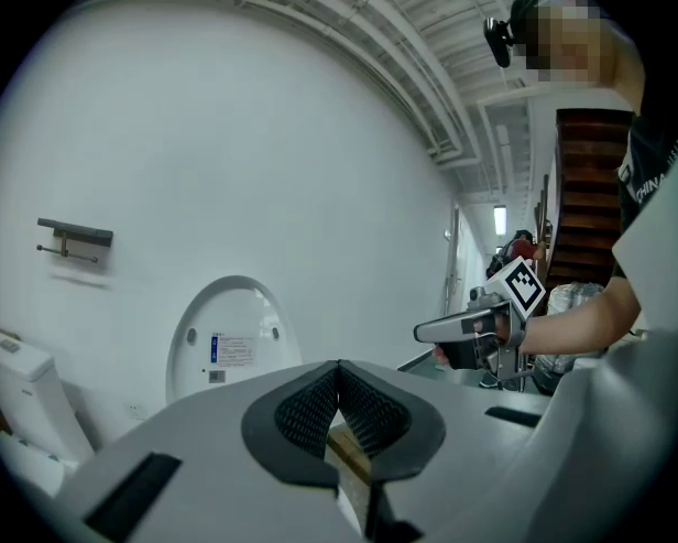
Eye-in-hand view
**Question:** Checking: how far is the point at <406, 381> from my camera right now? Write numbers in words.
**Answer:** Seven centimetres

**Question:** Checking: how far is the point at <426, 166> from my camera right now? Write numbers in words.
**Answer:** One hundred forty centimetres

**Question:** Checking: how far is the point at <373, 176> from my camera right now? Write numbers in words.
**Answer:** Ninety-three centimetres

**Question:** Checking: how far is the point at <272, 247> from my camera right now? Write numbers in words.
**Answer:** Sixty centimetres

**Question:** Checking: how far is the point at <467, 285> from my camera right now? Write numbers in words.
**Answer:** Two hundred sixty-two centimetres

